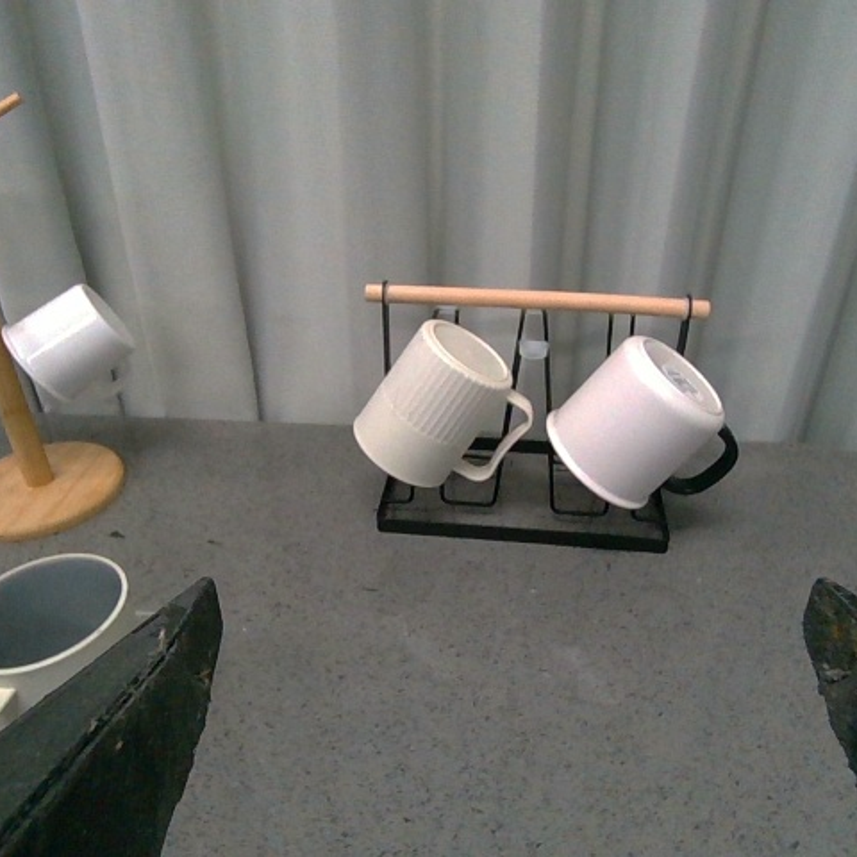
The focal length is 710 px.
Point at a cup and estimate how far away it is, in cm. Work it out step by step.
Position in the image: (445, 388)
Edges: (402, 479), (493, 351)
Apparent size = √((493 - 402)² + (479 - 351)²) = 157 px
True size ≈ 11.4 cm
Depth = focal length · true size / apparent size = 710 · 11.4 / 157 = 51.6 cm
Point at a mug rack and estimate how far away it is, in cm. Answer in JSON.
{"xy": [532, 500], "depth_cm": 59.1}
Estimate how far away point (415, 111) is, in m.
0.568
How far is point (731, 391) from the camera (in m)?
0.688
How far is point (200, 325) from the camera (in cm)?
65.8
